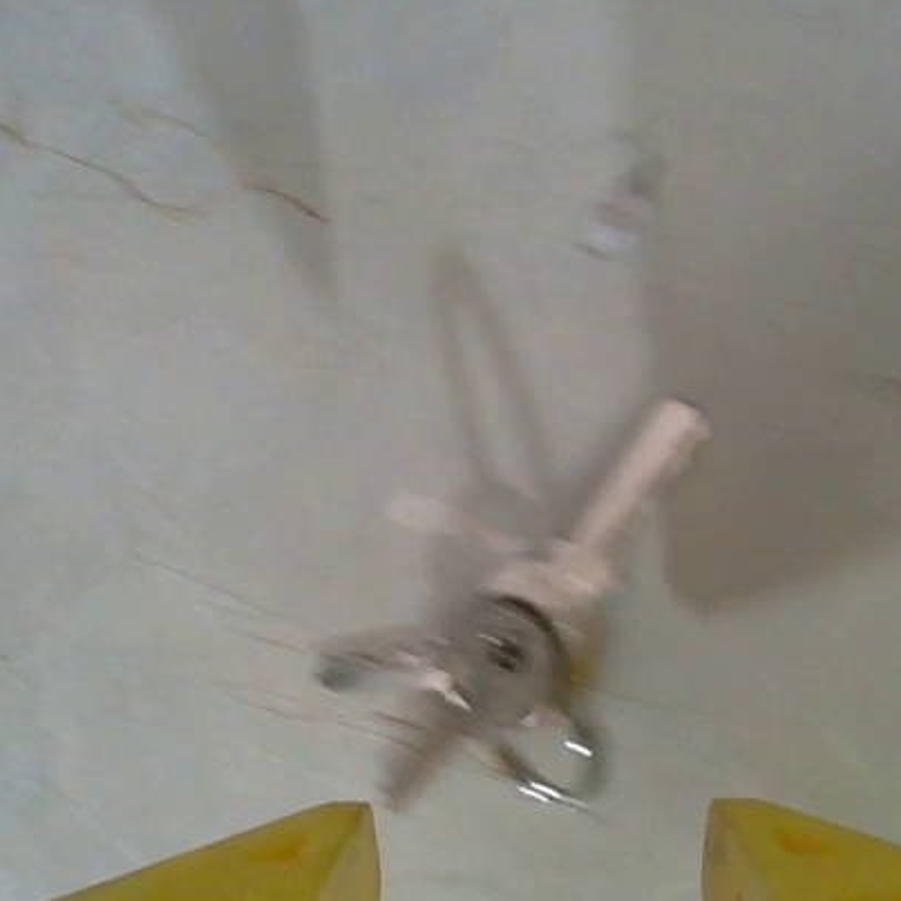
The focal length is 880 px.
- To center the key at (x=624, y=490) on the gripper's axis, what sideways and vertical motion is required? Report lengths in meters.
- The gripper should go 0.010 meters to the right and 0.031 meters up.
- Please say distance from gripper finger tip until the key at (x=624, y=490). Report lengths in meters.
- About 0.040 meters from the key at (x=624, y=490).
